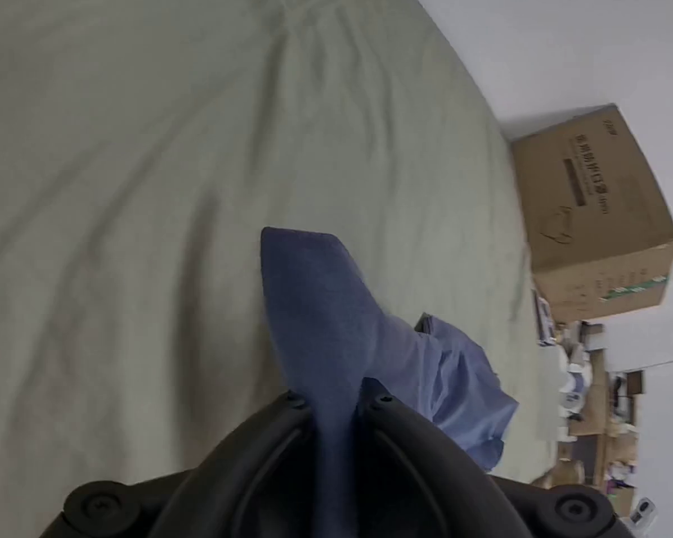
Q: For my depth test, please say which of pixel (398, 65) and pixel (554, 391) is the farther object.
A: pixel (554, 391)
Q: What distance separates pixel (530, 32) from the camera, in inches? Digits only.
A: 27.4
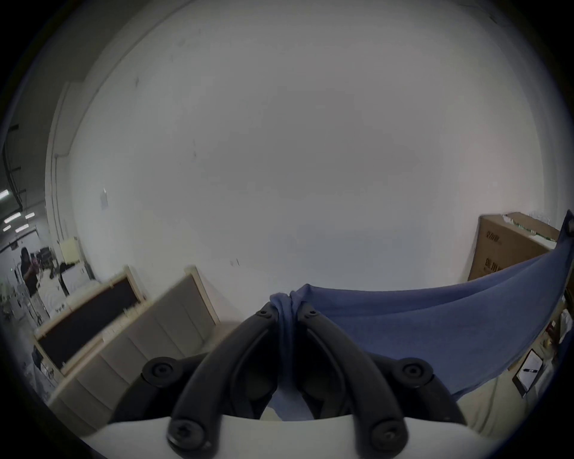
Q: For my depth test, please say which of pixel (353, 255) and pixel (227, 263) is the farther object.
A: pixel (227, 263)
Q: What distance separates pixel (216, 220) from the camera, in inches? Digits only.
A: 28.8
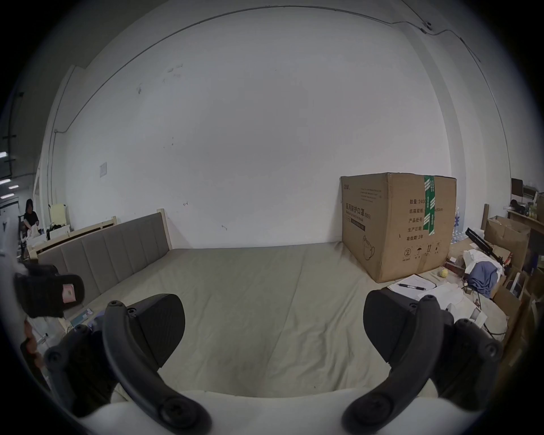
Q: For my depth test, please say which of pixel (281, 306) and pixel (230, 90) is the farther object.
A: pixel (230, 90)
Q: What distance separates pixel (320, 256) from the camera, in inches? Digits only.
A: 38.1
